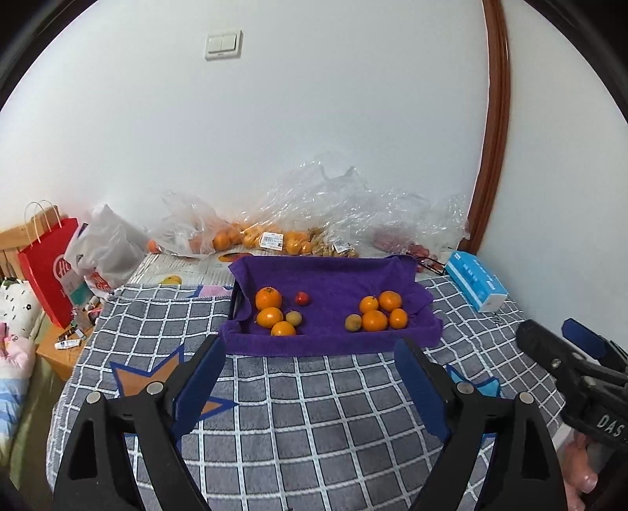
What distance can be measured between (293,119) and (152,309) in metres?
0.510

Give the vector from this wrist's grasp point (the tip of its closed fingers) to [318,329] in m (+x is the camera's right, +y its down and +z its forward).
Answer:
(0.013, 0.052, 0.237)

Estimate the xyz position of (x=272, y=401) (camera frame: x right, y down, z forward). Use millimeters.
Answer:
(-46, 154, 259)

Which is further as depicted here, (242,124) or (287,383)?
(242,124)

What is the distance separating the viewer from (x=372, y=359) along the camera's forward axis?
0.332 m

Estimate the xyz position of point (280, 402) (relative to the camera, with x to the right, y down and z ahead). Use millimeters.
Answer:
(-36, 156, 260)

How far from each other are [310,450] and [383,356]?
18.0 cm

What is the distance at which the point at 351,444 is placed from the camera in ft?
0.713

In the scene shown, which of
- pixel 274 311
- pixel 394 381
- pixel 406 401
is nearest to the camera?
pixel 406 401

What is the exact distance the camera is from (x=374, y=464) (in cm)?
19.7

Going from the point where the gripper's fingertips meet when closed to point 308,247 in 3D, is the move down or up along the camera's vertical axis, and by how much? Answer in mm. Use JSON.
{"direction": "up", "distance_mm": 94}

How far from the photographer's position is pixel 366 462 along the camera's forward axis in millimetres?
199

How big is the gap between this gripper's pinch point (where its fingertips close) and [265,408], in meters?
0.179

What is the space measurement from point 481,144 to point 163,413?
893 mm

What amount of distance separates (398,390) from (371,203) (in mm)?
379

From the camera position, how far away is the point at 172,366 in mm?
271

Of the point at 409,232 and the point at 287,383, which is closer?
the point at 287,383

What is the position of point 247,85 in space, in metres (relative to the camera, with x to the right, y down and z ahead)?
(-0.148, -0.441, 0.429)

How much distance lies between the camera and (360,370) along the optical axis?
1.025 ft

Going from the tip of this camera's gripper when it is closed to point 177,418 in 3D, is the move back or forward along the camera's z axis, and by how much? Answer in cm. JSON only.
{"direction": "back", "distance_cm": 7.2}

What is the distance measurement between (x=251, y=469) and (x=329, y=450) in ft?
0.285

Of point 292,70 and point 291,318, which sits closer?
point 291,318

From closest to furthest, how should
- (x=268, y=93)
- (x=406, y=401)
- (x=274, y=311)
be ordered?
1. (x=406, y=401)
2. (x=274, y=311)
3. (x=268, y=93)

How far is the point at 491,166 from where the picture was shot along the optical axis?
54.6cm

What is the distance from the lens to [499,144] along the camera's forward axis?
1.623ft

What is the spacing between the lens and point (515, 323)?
388 millimetres

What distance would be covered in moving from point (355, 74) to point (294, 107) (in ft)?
0.581
